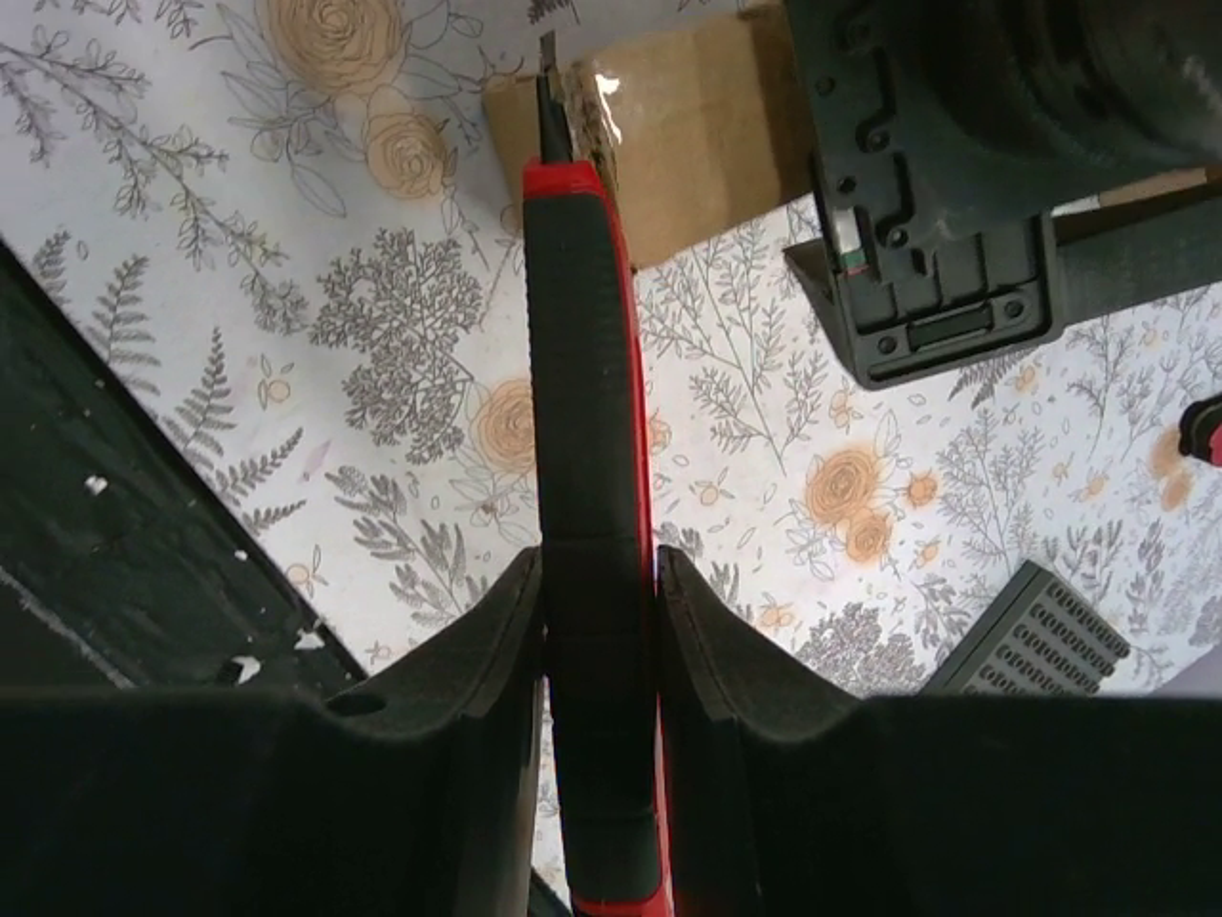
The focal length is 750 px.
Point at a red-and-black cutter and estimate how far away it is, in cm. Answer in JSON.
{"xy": [592, 447], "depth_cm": 12.1}
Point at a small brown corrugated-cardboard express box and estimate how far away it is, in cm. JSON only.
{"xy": [690, 119], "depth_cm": 17.7}
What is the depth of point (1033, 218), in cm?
16.8
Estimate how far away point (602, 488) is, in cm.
12.1
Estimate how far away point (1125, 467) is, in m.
0.467
